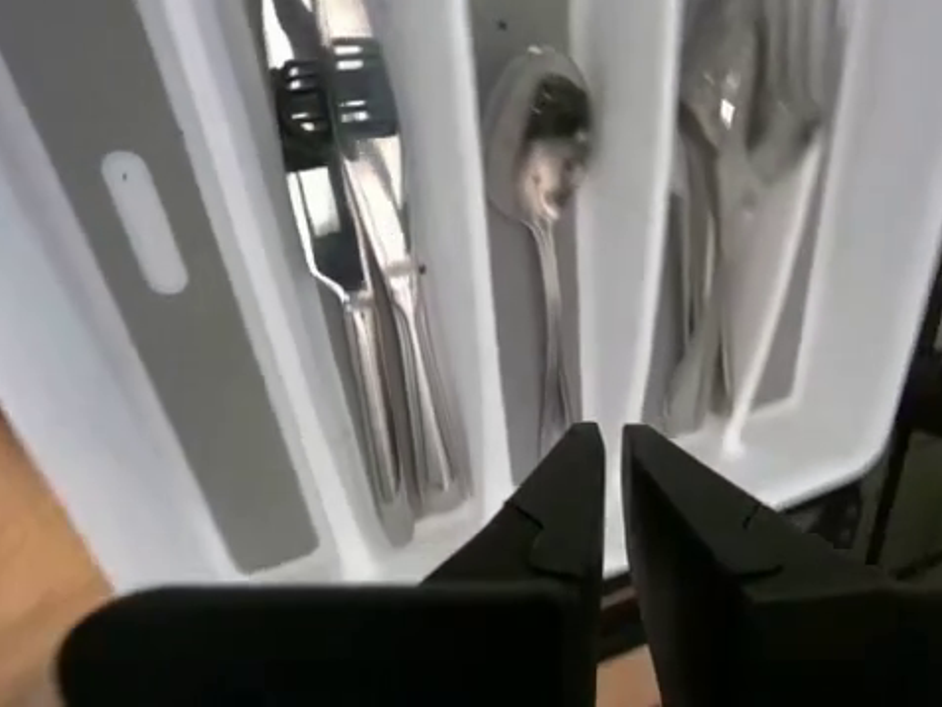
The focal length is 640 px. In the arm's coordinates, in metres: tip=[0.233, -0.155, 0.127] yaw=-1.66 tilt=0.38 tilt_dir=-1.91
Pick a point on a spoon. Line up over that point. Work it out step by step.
Spoon: at (540, 133)
Spot straight below the gripper: (438, 249)
Gap right in the image ≈ 0.033 m
Gap up in the image ≈ 0.038 m
Image right, in the arm's axes = (cos(yaw), sin(yaw)) = (cos(-1.66), sin(-1.66)) = (-0.089, -0.996)
Image up, in the arm's axes = (-sin(yaw), cos(yaw)) = (0.996, -0.089)
Move = gap right · image right + gap up · image up = 0.033 · (-0.089, -0.996) + 0.038 · (0.996, -0.089) = (0.035, -0.036) m
Goal = tip + move = (0.233, -0.155) + (0.035, -0.036) = (0.268, -0.191) m
Distance to move = √(0.035² + (-0.036)²) = 0.050 m
Lined up to begin with (within 0.02 m)? 0.050 ≥ 0.02, so no
